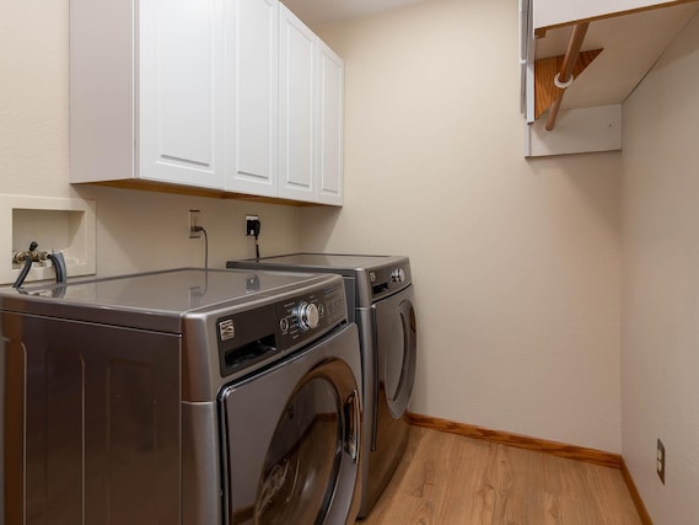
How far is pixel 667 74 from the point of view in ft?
4.09

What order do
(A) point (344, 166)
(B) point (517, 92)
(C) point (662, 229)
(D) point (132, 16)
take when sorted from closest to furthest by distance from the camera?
(D) point (132, 16) < (C) point (662, 229) < (B) point (517, 92) < (A) point (344, 166)

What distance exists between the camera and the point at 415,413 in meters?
2.28

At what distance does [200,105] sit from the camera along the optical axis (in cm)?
133

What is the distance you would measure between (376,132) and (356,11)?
68 cm

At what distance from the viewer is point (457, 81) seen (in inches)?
83.3

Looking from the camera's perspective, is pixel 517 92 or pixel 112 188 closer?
pixel 112 188

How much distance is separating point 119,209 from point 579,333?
2.05 m

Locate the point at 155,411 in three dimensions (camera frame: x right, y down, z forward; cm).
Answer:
(-34, 26, 71)

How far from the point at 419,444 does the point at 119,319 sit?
1766 mm

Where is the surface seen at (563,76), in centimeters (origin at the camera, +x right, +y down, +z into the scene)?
(68, -59, 125)

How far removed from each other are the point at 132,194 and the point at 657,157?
6.02 feet

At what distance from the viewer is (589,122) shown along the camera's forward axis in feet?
5.97

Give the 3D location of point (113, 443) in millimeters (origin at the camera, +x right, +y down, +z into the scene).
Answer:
(-443, 339, 752)

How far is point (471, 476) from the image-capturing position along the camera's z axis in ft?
5.92

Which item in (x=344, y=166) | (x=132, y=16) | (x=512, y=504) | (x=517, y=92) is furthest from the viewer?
(x=344, y=166)

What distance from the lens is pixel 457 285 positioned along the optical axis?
2.16 meters

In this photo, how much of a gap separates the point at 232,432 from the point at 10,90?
1124mm

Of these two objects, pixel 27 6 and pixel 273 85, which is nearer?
pixel 27 6

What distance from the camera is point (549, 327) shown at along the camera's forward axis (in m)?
1.98

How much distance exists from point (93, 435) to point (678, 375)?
152 cm

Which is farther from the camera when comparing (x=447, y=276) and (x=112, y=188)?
(x=447, y=276)

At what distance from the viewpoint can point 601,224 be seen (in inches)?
73.0
